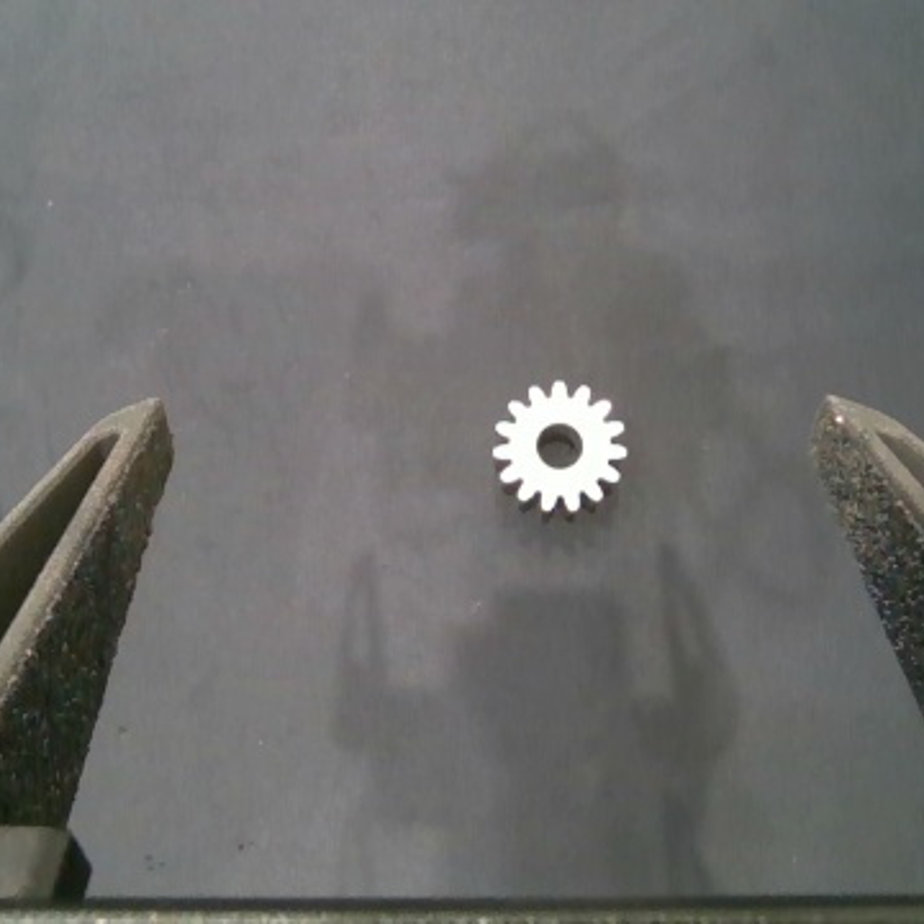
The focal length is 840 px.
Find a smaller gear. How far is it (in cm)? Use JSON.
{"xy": [560, 422], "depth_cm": 27.2}
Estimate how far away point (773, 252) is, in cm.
29.6
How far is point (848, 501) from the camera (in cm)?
11.8
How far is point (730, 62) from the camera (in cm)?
30.8
